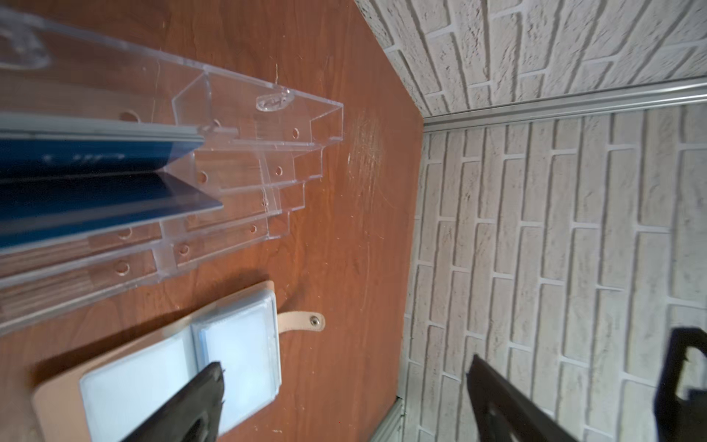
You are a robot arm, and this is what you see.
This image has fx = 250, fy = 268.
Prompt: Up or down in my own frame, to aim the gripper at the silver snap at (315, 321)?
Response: down

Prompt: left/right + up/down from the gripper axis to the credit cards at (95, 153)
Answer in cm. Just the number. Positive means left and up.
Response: 9.2, 7.0

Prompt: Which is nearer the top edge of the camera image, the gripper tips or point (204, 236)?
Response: point (204, 236)

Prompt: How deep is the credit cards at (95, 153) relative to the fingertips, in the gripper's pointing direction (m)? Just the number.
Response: 0.030

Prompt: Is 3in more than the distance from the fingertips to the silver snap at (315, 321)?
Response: no

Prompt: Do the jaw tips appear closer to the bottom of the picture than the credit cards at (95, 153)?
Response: yes

